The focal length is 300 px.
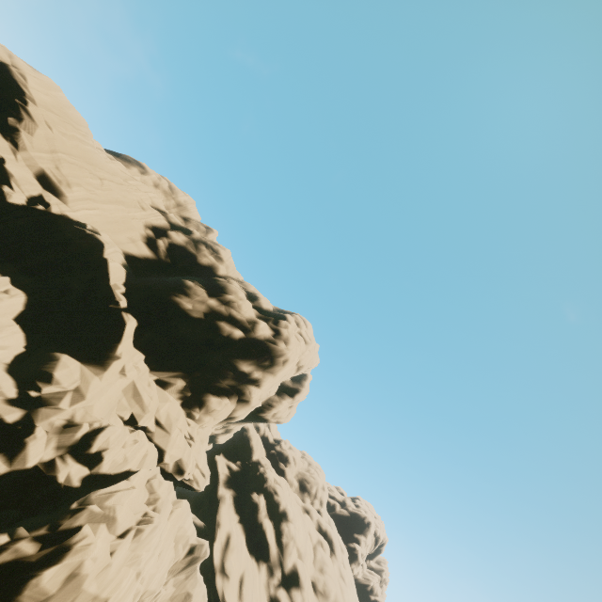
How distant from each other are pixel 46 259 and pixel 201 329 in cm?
1031

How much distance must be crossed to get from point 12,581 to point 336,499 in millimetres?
60716

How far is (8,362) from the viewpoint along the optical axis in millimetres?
13516

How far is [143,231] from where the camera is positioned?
92.1 feet

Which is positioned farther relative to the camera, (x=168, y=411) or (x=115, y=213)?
(x=115, y=213)

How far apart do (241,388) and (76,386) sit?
1145 cm

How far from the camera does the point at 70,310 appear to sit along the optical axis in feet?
58.5

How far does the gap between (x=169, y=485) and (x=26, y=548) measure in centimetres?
630

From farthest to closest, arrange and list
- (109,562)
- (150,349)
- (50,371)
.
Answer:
(150,349), (50,371), (109,562)

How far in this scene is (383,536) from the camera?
212ft

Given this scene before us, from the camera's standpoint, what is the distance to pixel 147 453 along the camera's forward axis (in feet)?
51.4

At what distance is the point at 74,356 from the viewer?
16.1 meters

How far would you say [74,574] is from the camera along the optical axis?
10773mm

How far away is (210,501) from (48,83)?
42.3 m

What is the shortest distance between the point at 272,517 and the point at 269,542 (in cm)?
323

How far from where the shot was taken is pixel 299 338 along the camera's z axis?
30000mm

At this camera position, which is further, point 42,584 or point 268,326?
point 268,326

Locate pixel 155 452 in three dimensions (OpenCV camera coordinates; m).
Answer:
(-7.88, 8.23, 16.31)

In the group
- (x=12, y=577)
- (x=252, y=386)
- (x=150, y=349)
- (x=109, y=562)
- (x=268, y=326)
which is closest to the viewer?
(x=12, y=577)

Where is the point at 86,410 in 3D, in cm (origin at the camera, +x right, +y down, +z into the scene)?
(-1004, 512, 1405)

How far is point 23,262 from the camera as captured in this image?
17938 mm

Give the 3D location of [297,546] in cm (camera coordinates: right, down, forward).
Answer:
(-37, 2750, 3366)
